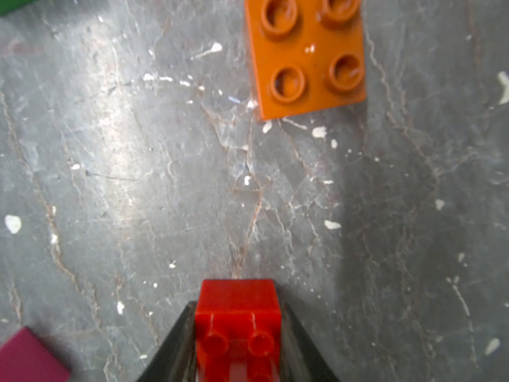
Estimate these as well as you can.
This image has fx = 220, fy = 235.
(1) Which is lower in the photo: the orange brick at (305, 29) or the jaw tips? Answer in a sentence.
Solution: The jaw tips are lower in the photo.
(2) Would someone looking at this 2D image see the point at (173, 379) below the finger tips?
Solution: Yes.
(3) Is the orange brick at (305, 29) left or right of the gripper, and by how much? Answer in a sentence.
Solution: To be in line with the orange brick at (305, 29), the fingertips should slide 1.8 centimetres to the right.
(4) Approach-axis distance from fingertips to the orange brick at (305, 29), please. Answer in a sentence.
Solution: Looking down the gripper's axis, the fingertips are behind the orange brick at (305, 29) by 1.2 centimetres.
